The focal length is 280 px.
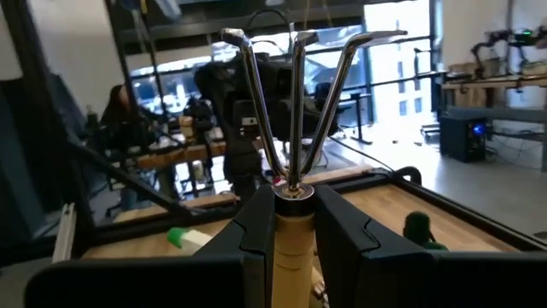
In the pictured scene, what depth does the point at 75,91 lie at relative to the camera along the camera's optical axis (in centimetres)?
384.2

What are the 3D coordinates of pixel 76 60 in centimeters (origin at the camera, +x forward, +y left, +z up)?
(378.6, 268.2, 126.5)

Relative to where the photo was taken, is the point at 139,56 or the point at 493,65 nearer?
the point at 493,65

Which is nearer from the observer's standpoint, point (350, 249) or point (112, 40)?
point (350, 249)

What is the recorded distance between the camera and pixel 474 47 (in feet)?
10.824

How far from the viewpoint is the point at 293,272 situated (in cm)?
10.3

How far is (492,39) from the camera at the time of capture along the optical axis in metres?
3.112

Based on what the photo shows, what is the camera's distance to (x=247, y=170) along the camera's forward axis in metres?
0.624

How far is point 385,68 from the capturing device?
451.8cm

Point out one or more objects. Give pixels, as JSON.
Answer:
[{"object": "hand fork", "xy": [293, 102]}]

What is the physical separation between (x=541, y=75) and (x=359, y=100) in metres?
2.397

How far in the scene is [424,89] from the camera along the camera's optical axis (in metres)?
4.333

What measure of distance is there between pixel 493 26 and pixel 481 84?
973 millimetres

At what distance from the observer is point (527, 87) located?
260.2 centimetres

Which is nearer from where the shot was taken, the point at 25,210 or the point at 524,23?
the point at 25,210

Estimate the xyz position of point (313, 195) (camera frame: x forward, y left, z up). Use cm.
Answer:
(9.7, -1.4, -1.5)

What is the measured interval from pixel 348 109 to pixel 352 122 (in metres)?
0.233

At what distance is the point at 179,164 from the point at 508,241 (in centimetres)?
146.0
